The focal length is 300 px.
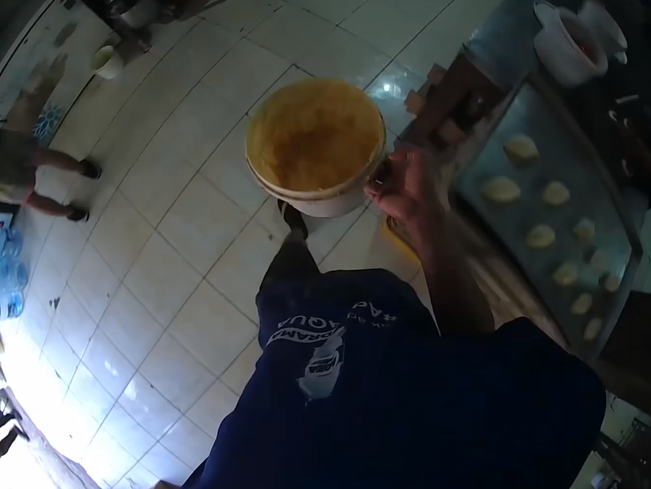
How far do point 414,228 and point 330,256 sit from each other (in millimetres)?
1119

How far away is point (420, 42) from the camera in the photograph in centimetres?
148.7

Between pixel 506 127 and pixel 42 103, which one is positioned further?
pixel 42 103

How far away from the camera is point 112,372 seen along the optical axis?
153.0 cm

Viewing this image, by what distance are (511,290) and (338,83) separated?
647 mm

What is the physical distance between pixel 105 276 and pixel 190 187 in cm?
84.7

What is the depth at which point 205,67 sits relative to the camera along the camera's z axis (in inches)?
58.10

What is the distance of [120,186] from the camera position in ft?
4.814

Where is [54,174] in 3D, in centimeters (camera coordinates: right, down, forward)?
(-192.3, -51.5, 140.8)

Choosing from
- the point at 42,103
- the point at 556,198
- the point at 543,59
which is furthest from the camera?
the point at 42,103

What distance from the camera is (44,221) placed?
1.456 m

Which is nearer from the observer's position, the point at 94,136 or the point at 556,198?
the point at 556,198

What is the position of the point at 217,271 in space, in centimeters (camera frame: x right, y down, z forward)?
(-56.9, 14.6, 149.2)

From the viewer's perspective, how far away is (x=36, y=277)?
4.962 ft

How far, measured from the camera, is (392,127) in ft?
5.047

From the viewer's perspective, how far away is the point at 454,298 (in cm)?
39.1

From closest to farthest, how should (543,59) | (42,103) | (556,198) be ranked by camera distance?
(556,198) → (543,59) → (42,103)

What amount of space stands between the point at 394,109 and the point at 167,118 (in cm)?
133.4

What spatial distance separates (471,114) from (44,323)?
10.402 ft

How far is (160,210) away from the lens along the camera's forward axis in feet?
4.902

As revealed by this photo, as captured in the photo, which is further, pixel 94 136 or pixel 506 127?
pixel 94 136

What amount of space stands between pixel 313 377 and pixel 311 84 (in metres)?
0.469

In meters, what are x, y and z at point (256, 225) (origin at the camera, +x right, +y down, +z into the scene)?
(-0.352, -0.097, 1.494)
